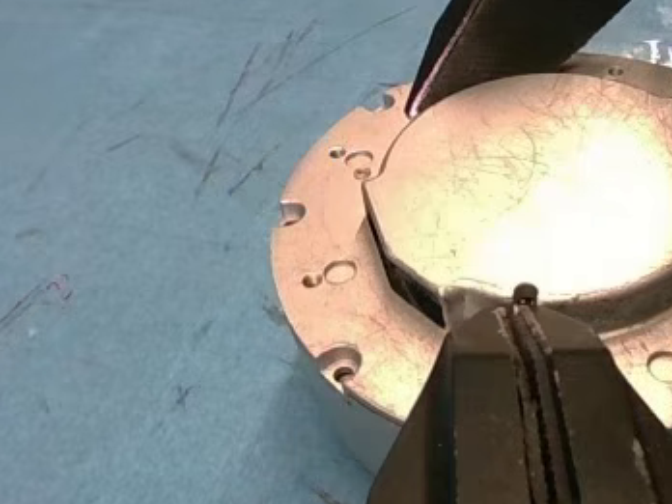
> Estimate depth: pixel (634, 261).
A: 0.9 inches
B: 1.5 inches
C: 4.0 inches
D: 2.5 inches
C
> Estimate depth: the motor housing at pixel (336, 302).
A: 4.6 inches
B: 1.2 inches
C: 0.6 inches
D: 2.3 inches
A
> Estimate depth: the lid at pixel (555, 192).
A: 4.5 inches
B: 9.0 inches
A
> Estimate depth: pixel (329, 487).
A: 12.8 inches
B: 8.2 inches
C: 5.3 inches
C
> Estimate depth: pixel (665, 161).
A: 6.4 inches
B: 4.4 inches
B
